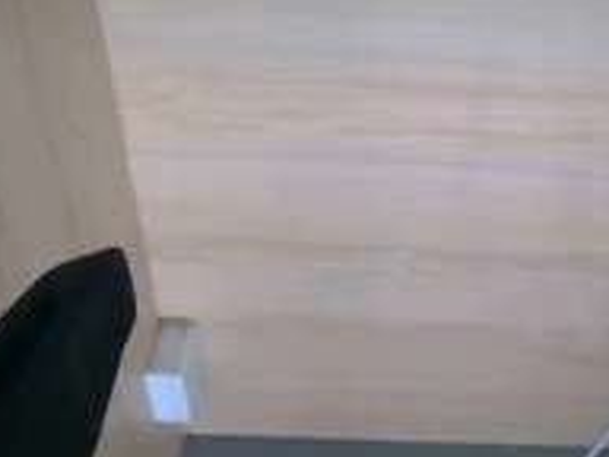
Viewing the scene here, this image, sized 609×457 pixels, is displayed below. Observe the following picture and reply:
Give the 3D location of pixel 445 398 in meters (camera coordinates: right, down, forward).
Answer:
(0.178, 0.212, 1.290)

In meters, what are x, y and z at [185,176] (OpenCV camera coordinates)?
(-0.111, -0.048, 1.100)

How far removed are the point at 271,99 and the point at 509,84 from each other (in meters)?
0.224

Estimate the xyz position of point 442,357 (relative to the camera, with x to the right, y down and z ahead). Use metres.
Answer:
(0.167, 0.155, 1.242)

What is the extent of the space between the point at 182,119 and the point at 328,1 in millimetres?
191

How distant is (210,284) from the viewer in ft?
3.920

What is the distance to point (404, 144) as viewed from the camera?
41.30 inches

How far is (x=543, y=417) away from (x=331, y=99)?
52.6 cm

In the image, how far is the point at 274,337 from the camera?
1.246 meters

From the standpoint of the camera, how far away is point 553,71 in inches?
38.60

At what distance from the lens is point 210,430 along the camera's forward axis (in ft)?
4.480

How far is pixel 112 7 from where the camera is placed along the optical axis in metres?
0.986

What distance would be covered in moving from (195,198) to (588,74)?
0.412 metres

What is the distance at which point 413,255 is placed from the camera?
1.143m

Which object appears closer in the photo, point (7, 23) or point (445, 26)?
point (7, 23)

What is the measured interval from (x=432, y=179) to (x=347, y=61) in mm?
155

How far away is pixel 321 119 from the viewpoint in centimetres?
103.9

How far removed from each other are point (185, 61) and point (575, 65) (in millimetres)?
357

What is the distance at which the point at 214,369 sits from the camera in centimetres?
128.8
